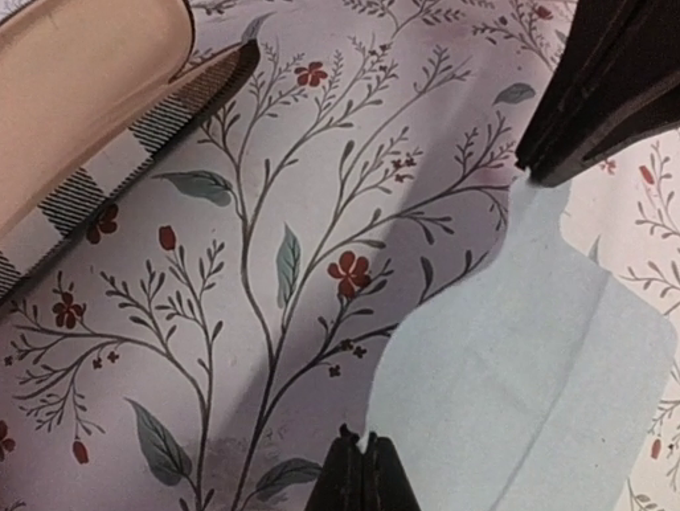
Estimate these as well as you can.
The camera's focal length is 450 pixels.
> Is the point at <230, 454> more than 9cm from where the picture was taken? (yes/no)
Yes
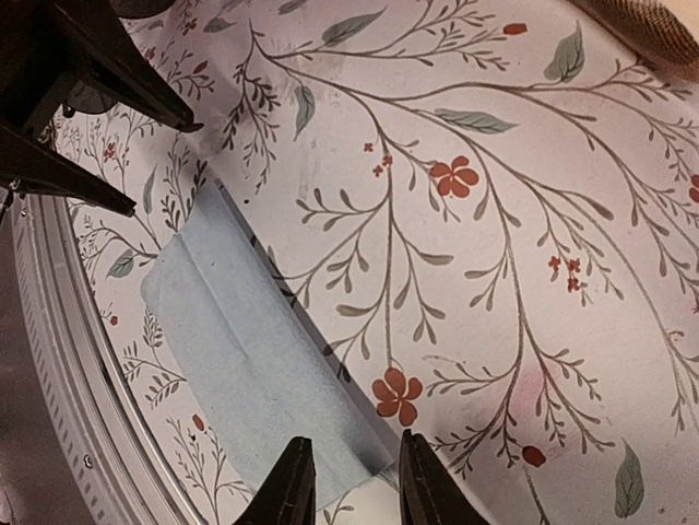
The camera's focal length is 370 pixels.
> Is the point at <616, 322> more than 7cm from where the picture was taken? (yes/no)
Yes
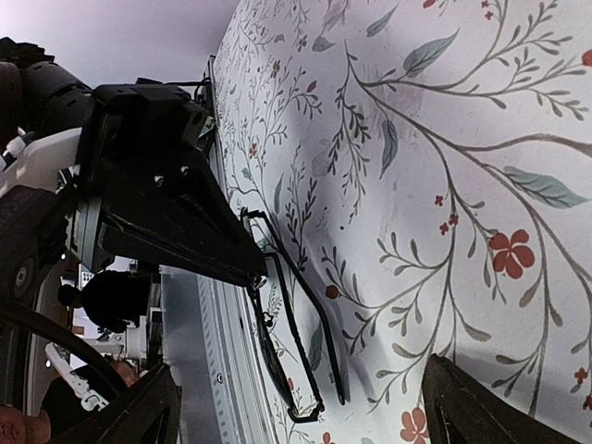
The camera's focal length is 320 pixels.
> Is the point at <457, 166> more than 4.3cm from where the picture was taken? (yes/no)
Yes
